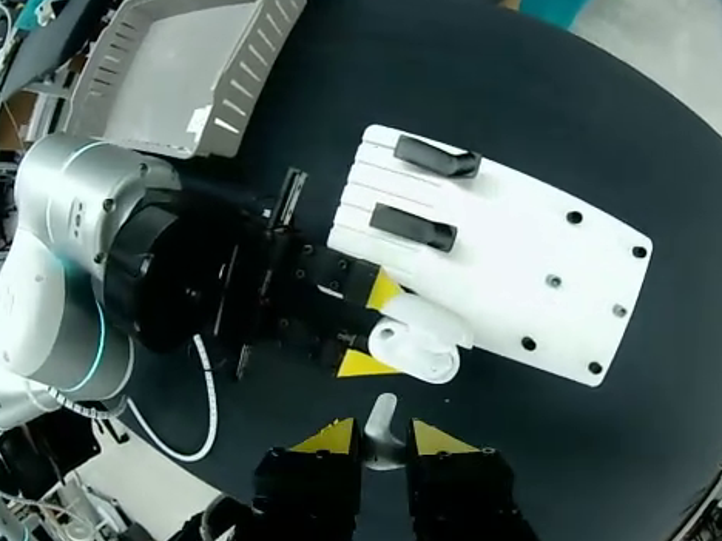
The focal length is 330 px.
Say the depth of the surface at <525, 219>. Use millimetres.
252 millimetres
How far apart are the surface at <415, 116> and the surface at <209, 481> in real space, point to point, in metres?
0.553 metres
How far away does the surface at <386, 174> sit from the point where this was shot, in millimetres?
276 millimetres
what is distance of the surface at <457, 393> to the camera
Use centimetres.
28.7 centimetres
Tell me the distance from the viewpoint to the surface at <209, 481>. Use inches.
15.0 inches
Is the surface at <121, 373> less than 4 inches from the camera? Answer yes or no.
No
